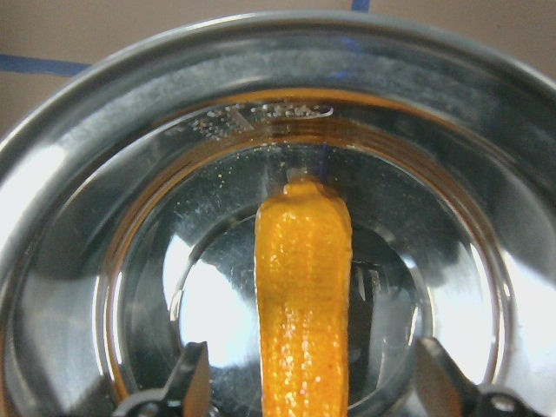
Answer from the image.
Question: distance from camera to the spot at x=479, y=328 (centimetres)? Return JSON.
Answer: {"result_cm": 19.3}

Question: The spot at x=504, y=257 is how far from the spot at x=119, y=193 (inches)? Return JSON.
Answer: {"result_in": 6.6}

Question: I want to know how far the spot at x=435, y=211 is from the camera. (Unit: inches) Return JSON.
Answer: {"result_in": 7.5}

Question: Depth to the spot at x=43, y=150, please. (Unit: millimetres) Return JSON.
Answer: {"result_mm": 121}

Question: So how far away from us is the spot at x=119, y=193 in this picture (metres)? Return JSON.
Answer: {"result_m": 0.165}

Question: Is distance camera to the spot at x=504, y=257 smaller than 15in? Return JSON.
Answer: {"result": true}

